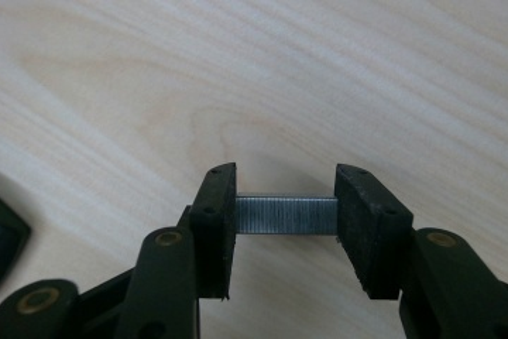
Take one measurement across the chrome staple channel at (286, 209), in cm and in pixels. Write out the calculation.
Real span ≈ 1.2 cm
Opposite edges: (286, 195), (286, 233)
Span in the image = 233 − 195 = 38 px
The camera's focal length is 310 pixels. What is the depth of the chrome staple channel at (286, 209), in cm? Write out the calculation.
Distance = focal length × real span ÷ span in the image = 310 × 1.2 ÷ 38 = 9.8 cm
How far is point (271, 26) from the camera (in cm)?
12.2
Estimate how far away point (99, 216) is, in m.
0.126
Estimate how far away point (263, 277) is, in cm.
12.5
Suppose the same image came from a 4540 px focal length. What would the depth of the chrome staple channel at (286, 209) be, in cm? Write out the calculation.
Distance = focal length × real span ÷ span in the image = 4540 × 1.2 ÷ 38 = 143.4 cm
